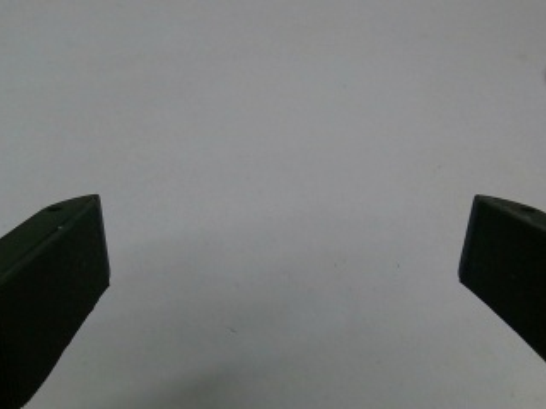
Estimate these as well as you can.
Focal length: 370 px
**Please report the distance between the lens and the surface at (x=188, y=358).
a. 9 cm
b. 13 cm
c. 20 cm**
b. 13 cm

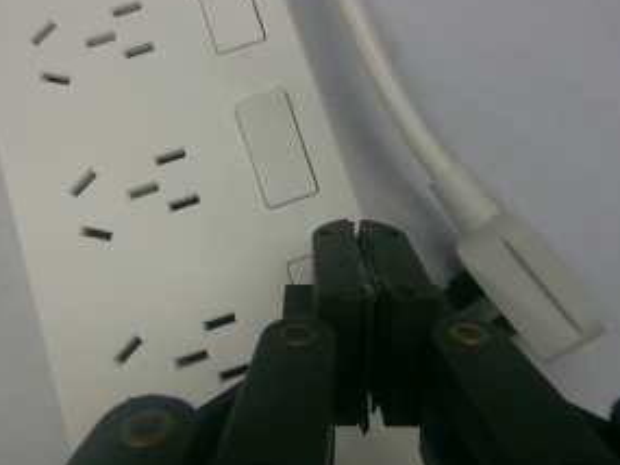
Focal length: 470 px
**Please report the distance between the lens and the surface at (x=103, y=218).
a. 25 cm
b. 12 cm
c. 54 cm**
b. 12 cm

